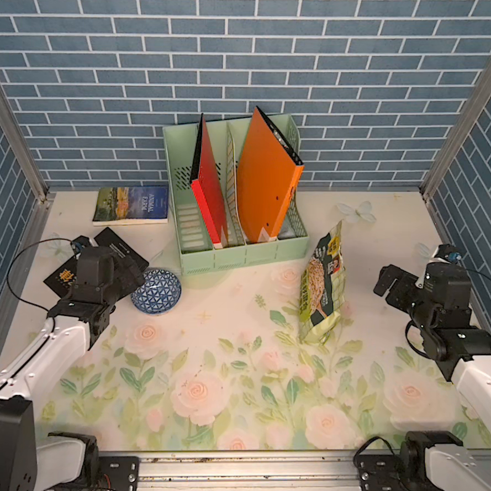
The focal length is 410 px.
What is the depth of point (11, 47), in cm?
92.9
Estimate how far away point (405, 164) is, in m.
1.207
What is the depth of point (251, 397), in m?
0.848
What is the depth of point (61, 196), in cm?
122.8
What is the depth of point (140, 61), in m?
0.952
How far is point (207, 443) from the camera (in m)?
0.792
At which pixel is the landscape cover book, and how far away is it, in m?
(115, 205), 1.180 m
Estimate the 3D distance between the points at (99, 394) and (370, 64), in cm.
95.9
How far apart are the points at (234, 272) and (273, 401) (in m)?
0.324
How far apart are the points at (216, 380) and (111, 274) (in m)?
0.347
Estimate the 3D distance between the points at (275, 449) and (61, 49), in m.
0.969
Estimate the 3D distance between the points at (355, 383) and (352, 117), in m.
0.661
